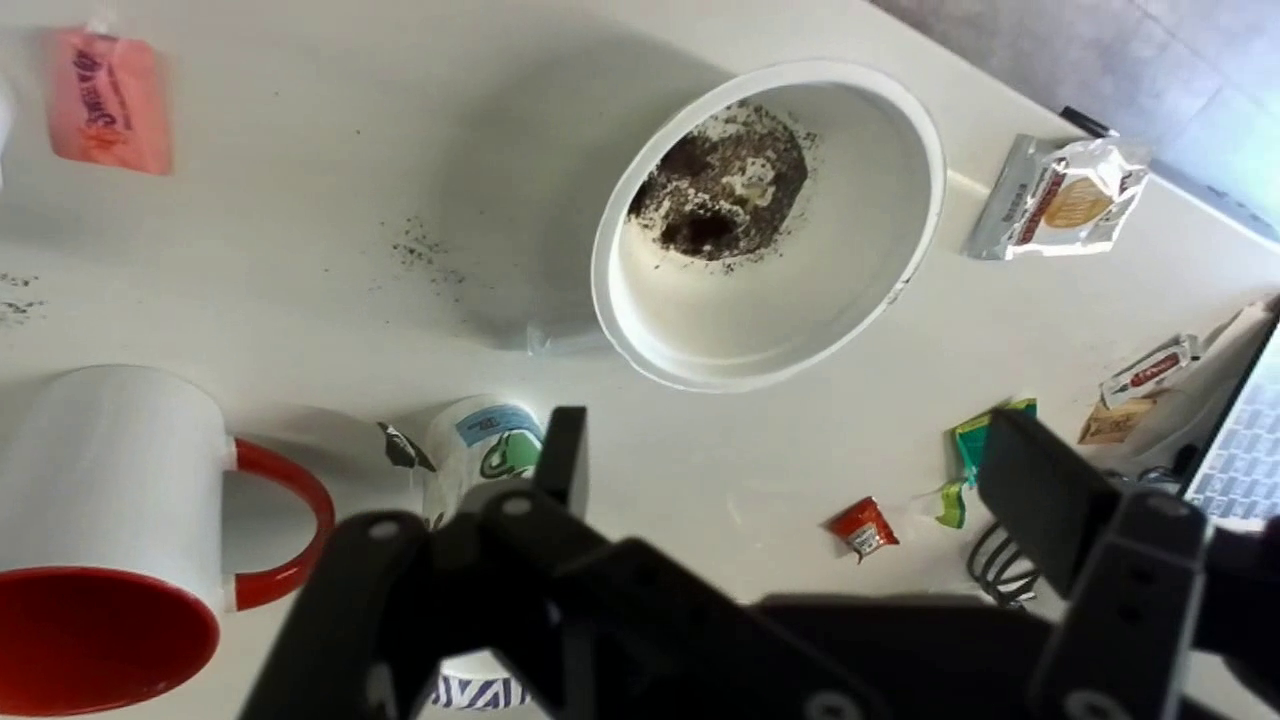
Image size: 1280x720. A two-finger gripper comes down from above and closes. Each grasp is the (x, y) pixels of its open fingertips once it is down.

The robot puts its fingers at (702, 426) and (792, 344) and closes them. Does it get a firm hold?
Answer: No

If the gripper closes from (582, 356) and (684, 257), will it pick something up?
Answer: Yes

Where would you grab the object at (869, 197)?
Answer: [[814, 166], [947, 127]]

